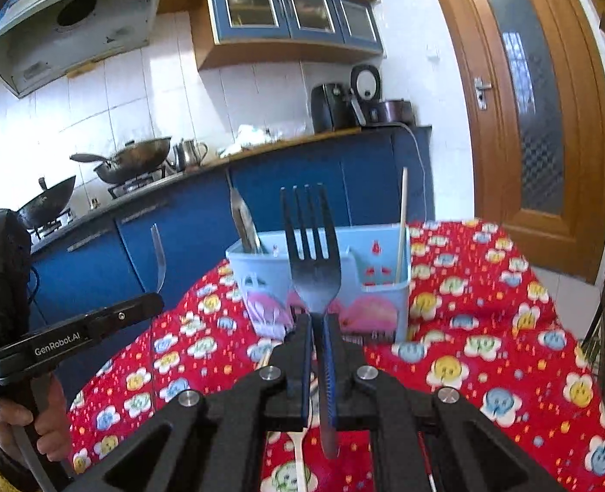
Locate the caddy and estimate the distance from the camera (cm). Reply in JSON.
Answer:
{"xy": [383, 300], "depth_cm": 23.4}

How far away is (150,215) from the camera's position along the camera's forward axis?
0.68 meters

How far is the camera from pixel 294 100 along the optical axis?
54.84 inches

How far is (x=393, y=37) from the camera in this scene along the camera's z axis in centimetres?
122.2

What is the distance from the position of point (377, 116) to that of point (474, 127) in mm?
563

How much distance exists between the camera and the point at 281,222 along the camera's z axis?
0.94 m

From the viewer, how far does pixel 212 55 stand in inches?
36.83

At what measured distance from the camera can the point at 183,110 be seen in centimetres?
107.5

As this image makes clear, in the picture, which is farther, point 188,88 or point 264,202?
point 188,88

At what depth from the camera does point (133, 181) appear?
824 millimetres

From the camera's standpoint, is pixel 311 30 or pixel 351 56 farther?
pixel 351 56

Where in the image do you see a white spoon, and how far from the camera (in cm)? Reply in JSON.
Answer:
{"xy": [300, 473], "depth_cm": 13.7}

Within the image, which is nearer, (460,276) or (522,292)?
(522,292)

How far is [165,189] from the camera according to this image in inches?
27.07

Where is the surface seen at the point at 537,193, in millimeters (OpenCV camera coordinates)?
(1217, -288, 958)

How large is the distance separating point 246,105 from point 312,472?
1.47 m

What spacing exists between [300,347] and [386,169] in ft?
4.14

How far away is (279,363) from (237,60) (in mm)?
1454

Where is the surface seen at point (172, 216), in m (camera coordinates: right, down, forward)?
(-0.385, -0.088, 0.717)
